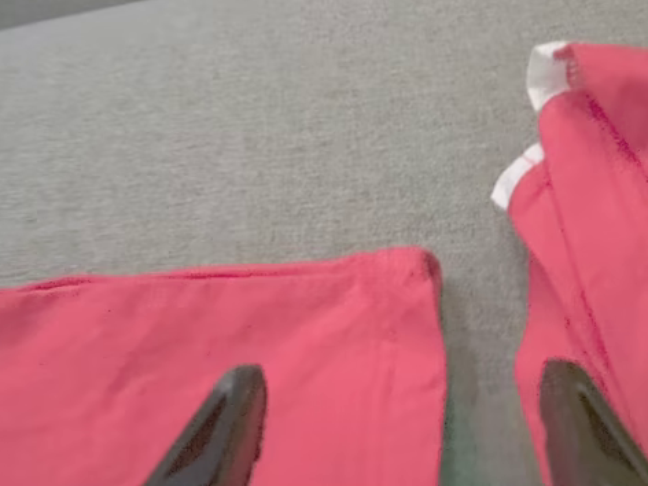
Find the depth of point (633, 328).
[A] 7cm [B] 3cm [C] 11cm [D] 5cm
C
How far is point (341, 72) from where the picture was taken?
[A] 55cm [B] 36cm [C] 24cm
C
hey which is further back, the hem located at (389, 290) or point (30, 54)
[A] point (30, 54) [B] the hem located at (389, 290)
A
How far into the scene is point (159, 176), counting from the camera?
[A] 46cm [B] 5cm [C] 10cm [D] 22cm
D
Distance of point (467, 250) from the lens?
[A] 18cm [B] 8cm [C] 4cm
A
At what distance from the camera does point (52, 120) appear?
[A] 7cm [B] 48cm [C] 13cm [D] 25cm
D
